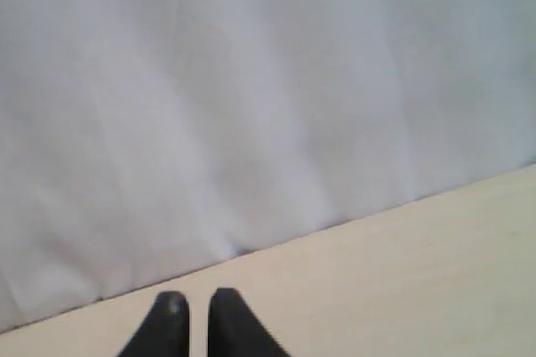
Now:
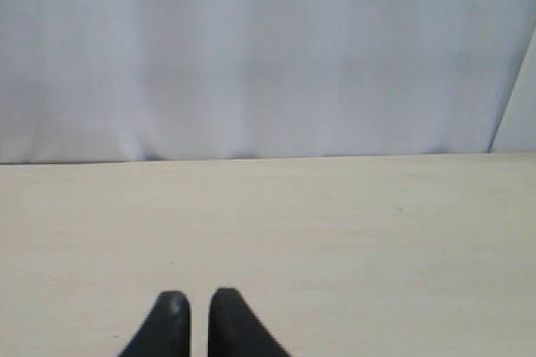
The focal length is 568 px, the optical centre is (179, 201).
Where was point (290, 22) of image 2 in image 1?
[334, 87]
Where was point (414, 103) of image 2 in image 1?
[489, 120]
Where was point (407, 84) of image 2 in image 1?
[475, 105]
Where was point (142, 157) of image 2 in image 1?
[235, 254]
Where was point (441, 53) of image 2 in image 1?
[499, 64]
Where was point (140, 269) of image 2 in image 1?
out of view
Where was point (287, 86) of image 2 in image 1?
[351, 145]
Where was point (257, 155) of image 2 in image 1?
[345, 218]
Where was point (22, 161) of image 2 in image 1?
[127, 289]
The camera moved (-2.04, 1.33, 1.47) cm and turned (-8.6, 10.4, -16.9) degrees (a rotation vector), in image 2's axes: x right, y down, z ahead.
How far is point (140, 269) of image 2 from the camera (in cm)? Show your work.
Same point in image 1: out of view, so can't triangulate
Depth by eye ≈ 51.5 cm
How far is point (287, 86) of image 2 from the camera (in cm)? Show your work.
Same point in image 1: (351, 145)
Lens distortion: small
Corrected for the turn = (351, 145) rotated by (8.6, -10.4, 16.9) degrees = (268, 99)
Disparity in x = 268 - 287 = -19 px
Pixels from centre = 268 - 179 = 89 px
Depth = (focal length · move right - pixels from centre · move ahead) / disparity = (568 · (-2.04) - 89 · 1.47) / (-19) = (-1158.72 - 130.83) / (-19) = -1289.55 / (-19) = 67.9 cm
